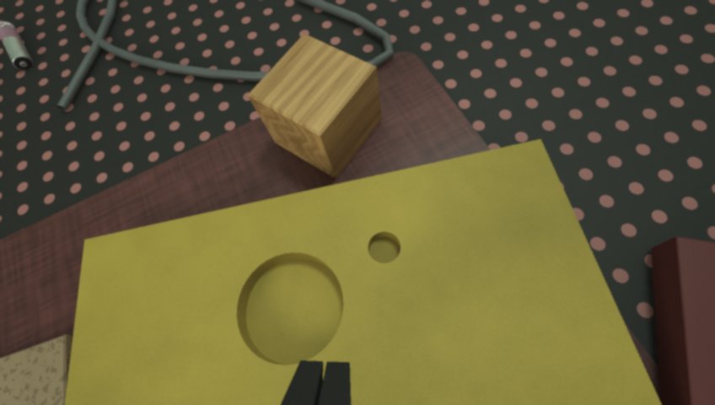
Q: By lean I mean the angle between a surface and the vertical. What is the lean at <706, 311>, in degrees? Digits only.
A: 90
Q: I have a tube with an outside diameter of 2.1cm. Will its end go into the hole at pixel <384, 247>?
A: No.
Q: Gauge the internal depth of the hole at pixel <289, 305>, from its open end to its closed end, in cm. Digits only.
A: 1.0
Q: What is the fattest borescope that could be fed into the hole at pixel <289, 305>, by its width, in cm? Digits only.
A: 4.4
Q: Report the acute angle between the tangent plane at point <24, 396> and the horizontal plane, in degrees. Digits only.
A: 0
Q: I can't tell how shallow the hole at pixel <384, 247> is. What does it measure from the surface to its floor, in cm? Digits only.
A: 0.7
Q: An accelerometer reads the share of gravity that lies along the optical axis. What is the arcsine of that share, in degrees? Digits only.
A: 66
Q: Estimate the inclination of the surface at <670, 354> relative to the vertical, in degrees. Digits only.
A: 0
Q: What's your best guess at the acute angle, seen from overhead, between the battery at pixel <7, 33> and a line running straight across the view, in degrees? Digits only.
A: 52
